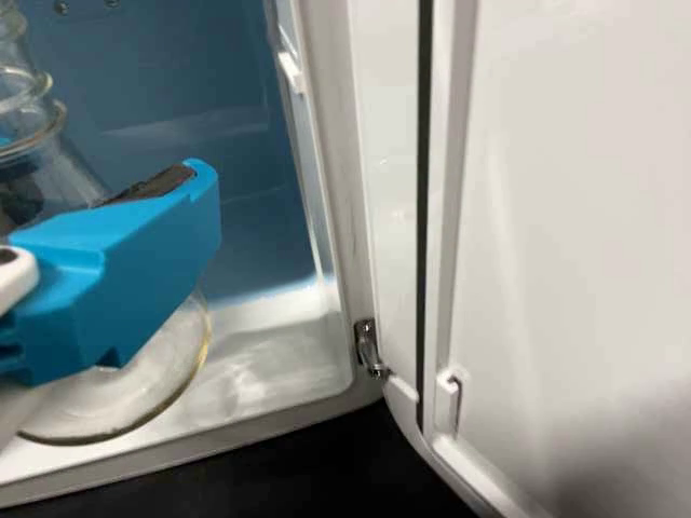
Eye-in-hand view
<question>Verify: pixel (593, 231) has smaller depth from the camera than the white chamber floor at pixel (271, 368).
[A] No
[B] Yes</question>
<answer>[B] Yes</answer>
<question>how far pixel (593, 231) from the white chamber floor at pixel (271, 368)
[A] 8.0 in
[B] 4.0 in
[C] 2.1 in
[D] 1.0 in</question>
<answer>[A] 8.0 in</answer>
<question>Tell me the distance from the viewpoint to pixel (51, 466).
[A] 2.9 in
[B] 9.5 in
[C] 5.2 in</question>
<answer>[B] 9.5 in</answer>
